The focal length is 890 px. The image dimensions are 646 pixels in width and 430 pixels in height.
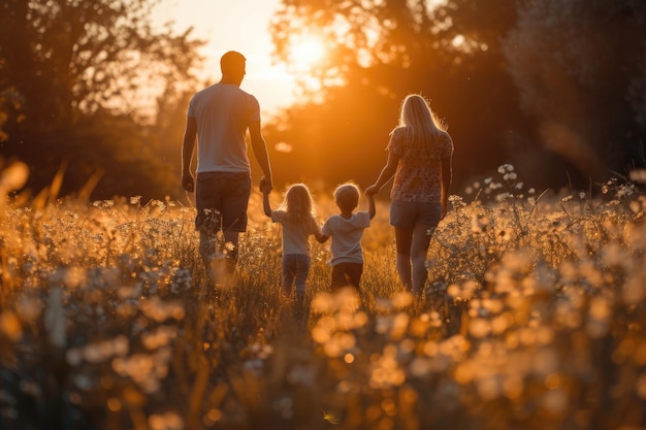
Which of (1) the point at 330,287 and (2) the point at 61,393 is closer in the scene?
(2) the point at 61,393

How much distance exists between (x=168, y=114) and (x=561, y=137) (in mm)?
53279

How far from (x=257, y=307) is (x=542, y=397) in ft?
12.2

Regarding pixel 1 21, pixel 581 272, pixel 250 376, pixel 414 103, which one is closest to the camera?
pixel 250 376

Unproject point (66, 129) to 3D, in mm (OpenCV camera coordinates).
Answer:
(-7421, -2479, 25766)

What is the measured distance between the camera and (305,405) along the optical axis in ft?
11.7

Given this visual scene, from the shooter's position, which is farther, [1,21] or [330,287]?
[1,21]

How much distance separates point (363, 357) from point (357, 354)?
0.95 feet

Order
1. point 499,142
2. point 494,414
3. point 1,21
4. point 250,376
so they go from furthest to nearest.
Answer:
point 499,142, point 1,21, point 250,376, point 494,414

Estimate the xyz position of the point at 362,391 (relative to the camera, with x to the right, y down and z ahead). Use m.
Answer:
(0.19, 0.84, 4.23)

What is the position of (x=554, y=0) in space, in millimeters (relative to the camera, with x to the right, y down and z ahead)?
(7550, -6995, 29016)

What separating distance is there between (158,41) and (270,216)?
70.8 ft

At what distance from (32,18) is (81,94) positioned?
8.59ft

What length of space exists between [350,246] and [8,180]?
153 inches

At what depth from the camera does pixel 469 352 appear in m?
4.92

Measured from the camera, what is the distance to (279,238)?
37.8 feet

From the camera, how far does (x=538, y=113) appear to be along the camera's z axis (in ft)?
105

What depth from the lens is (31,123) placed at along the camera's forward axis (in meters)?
25.7

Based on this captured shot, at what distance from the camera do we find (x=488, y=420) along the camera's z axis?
3557 millimetres

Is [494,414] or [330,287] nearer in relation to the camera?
[494,414]

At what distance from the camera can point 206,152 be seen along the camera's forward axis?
8.61m

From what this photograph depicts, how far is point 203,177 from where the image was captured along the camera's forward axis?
8625 mm

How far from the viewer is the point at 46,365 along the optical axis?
4129mm
